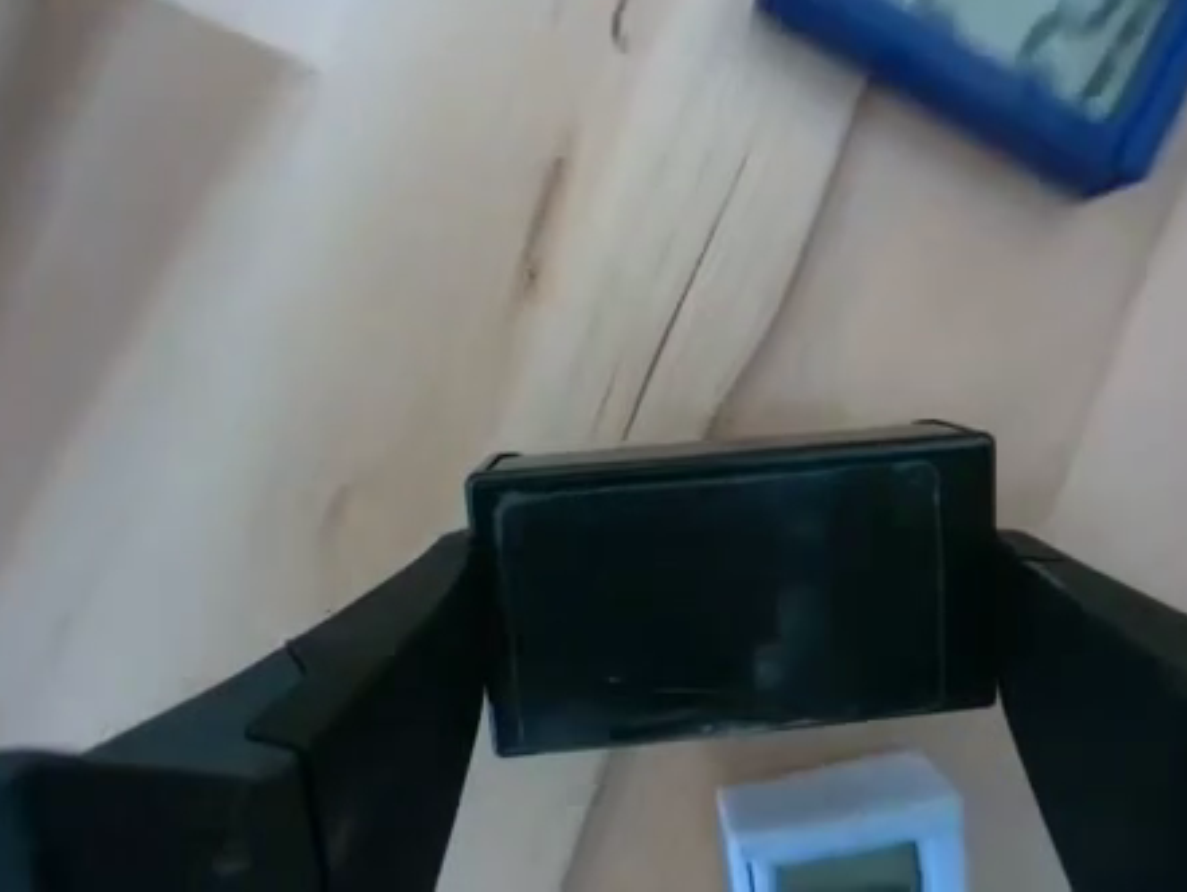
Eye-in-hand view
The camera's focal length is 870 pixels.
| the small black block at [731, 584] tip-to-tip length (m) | 0.057 |
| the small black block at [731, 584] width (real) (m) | 0.032 |
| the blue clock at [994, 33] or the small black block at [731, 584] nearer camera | small black block |
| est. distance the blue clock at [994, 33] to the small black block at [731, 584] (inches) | 3.4 |
